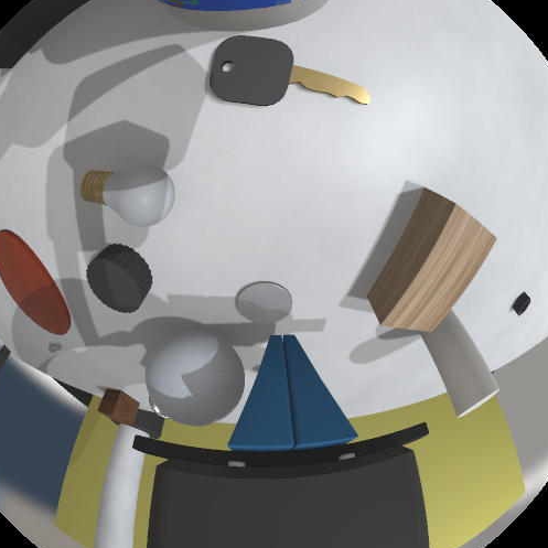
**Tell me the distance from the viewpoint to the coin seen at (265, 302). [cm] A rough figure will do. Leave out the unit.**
10

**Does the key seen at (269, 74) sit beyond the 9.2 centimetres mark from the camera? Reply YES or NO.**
NO

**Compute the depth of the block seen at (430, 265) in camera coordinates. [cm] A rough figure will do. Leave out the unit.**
7

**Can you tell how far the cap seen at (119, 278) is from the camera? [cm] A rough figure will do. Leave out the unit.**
8

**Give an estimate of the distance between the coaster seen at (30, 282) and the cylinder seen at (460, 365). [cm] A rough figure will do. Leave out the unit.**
27

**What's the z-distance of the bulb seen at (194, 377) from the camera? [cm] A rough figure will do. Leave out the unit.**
8

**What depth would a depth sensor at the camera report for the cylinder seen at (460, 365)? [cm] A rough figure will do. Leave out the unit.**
8

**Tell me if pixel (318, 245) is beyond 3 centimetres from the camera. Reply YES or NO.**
YES

